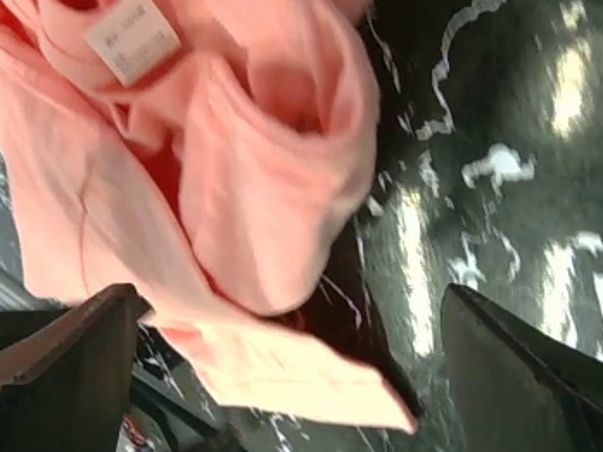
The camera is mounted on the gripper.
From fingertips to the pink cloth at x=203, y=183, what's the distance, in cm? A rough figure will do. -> 10
